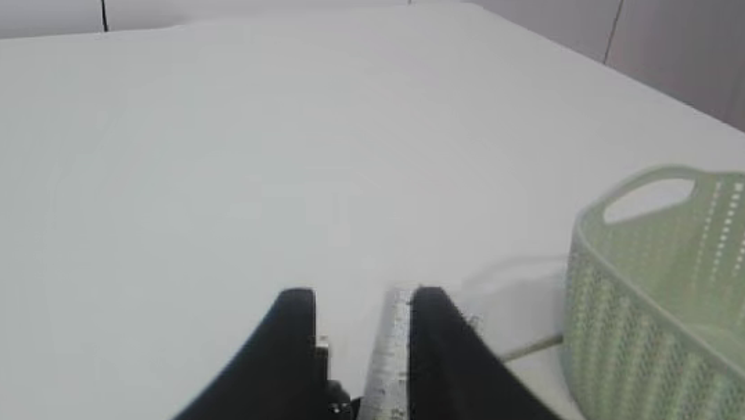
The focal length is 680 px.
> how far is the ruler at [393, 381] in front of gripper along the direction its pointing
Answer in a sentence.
Along the gripper's pointing direction, the ruler at [393, 381] lies ahead of the fingertips by 5.3 centimetres.
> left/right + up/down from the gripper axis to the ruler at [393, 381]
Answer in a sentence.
Aligning the claw with the ruler at [393, 381] in the gripper's own frame takes 0.9 centimetres right and 5.3 centimetres down.
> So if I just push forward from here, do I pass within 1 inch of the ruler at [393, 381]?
No.
